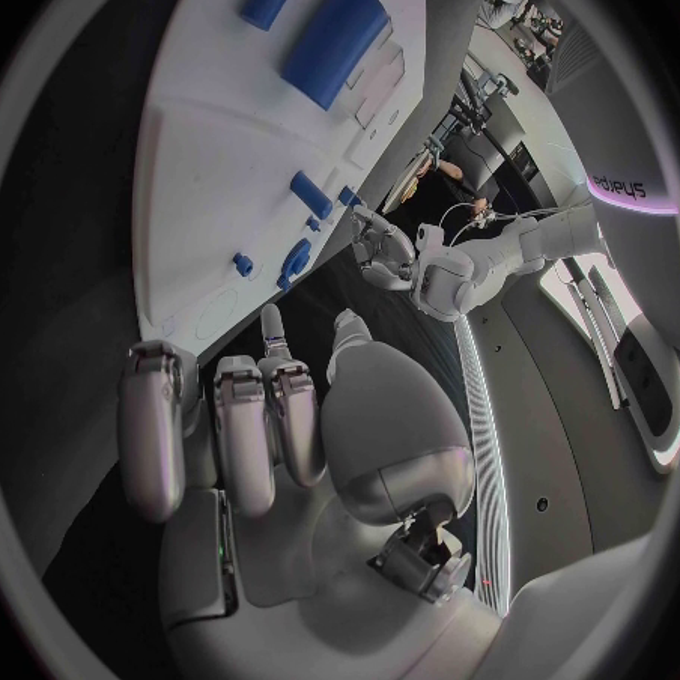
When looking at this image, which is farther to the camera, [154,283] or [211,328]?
[211,328]

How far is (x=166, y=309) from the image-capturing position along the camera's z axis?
0.102 m

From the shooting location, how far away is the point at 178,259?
9.1 cm

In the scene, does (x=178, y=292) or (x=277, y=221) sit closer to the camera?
(x=178, y=292)

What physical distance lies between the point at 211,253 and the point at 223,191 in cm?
3.9

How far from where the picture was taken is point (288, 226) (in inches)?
8.32

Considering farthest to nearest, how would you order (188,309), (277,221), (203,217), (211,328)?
(211,328)
(277,221)
(188,309)
(203,217)

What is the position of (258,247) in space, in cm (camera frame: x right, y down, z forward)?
(-7.9, -7.2, 17.7)

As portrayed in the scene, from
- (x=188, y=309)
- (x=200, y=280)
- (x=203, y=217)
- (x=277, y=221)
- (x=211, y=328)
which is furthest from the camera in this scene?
(x=211, y=328)

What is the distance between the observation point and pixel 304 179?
14.8cm

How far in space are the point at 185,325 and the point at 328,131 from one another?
0.202m

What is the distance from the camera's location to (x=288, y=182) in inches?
5.70

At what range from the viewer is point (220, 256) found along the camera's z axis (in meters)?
0.129

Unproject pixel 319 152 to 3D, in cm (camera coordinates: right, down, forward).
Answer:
(-1.7, -13.6, 15.3)

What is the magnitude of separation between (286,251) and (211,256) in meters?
0.166

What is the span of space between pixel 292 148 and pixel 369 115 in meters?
0.095

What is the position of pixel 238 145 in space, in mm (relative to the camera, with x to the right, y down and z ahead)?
(-53, -83, 80)

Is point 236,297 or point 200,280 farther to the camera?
point 236,297

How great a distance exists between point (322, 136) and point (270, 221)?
0.084 m

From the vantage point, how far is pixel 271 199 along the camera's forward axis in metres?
0.141

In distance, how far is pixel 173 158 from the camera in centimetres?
5.3

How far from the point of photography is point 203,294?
0.135 metres

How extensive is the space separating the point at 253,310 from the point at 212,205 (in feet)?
0.753
